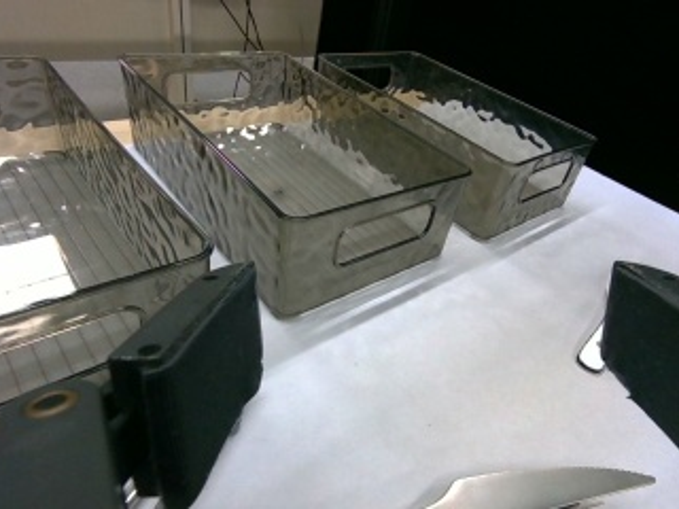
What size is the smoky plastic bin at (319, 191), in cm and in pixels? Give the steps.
Actual size ≈ 26.6 cm
Edges: (126, 83), (409, 265)
Size in pixels = √((409 - 126)² + (265 - 83)²) = 336 px
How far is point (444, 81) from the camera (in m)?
0.559
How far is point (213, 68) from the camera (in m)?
0.419
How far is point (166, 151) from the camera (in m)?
0.344
